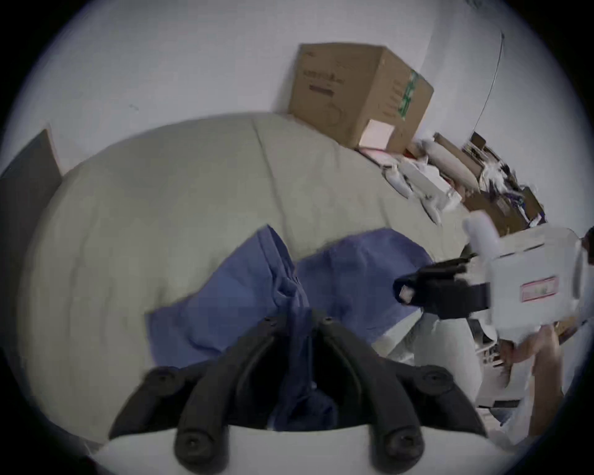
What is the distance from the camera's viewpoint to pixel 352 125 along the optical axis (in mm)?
613

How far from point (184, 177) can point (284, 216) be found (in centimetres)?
28.2

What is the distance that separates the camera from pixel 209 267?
0.244 metres

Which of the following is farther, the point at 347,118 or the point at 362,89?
the point at 347,118

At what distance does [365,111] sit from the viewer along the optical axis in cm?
54.8

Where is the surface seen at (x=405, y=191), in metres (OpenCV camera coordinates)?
(0.367, -0.157, 0.511)

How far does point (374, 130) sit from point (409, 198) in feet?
1.220

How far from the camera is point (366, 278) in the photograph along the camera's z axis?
238 mm

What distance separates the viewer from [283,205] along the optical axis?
1.174ft

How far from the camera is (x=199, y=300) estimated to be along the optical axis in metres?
0.194

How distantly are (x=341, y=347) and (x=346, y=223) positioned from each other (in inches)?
12.39

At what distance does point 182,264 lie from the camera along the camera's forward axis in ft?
0.770

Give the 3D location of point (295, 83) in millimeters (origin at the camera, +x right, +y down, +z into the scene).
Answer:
(-12, -944, 796)

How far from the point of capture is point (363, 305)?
0.215 m

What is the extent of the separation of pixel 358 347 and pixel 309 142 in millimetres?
711

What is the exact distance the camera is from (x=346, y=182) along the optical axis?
1.544 feet

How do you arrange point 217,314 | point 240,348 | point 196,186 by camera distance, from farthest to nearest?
point 196,186 → point 217,314 → point 240,348

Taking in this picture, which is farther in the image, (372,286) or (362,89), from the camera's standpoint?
(362,89)

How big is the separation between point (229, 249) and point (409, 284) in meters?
0.261

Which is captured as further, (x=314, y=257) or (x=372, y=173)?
(x=372, y=173)

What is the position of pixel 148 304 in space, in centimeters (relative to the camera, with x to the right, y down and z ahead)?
(-21.4, 9.5, 18.2)

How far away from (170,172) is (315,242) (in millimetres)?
425

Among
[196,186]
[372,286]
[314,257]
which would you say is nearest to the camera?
[372,286]
